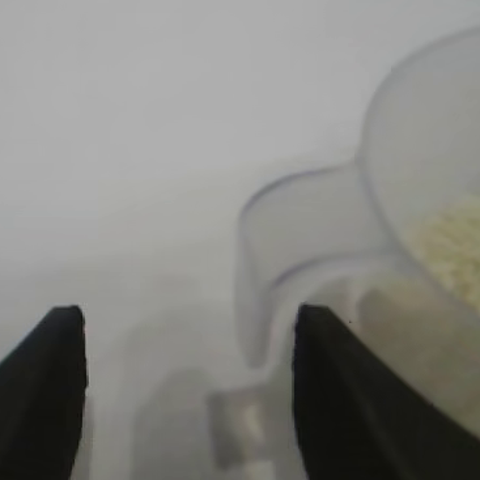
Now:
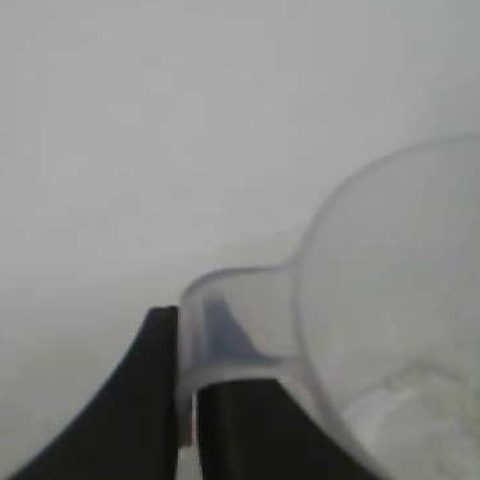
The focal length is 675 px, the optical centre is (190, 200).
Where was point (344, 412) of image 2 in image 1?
hidden
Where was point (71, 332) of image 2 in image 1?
[58, 228]
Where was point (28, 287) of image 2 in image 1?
[23, 185]
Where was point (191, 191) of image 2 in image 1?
[190, 110]
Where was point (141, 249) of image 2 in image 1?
[135, 159]
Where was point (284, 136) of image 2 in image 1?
[288, 66]
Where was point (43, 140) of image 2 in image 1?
[53, 54]
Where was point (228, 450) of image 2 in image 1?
on the gripper
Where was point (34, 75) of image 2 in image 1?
out of view
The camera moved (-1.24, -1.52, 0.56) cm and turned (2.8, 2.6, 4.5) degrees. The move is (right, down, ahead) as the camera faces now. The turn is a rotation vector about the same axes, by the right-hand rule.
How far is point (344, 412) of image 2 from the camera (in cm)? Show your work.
Match in image 1: hidden, so can't triangulate
Depth ≈ 16.4 cm
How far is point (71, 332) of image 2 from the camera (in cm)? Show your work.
Match in image 1: (58, 228)
Lens distortion: small
Without the rotation = (58, 228) rotated by (-2.8, -2.6, -4.5) degrees = (29, 273)
Shift in y = 273 − 332 = -59 px
Pixels from centre = 273 − 200 = 73 px
Depth = (focal length × move down − pixels from centre × move ahead) ÷ shift = (675 × (-1.52) − 73 × 0.56) ÷ (-59) = (-1026 − 40.88) ÷ (-59) = -1066.88 ÷ (-59) = 18.1 cm
